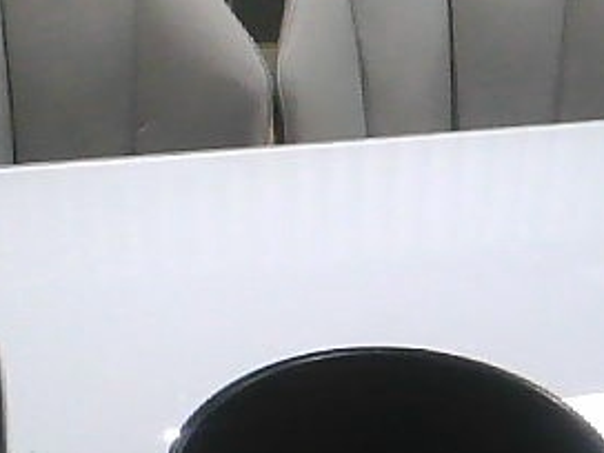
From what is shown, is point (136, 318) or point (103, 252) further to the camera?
point (103, 252)

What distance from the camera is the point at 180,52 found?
1.12m

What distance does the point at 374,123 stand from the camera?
124.0 centimetres

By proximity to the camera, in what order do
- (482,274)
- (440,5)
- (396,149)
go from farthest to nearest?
(440,5) > (396,149) > (482,274)

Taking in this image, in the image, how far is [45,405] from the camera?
592mm

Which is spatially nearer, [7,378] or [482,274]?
[7,378]

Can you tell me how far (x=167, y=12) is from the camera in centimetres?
112.4

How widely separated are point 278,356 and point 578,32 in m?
0.75

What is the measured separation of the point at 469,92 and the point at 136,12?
0.41 m

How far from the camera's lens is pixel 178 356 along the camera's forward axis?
0.64 metres

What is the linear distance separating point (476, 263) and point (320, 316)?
133 millimetres

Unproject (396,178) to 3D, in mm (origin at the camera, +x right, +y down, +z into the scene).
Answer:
(76, -39, 878)

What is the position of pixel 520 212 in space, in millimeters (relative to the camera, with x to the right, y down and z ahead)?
(167, -11, 826)

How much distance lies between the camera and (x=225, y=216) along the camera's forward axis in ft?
2.65

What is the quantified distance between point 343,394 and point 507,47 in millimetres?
866

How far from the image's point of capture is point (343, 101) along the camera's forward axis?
3.899ft

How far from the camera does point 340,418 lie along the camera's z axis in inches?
19.00

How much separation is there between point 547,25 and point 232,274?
2.222 ft

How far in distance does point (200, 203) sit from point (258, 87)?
309 millimetres

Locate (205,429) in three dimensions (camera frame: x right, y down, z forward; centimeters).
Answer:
(-3.8, 7.9, 43.5)

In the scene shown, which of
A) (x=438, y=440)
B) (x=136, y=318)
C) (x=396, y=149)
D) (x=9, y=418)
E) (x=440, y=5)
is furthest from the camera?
(x=440, y=5)

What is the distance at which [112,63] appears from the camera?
1145 millimetres
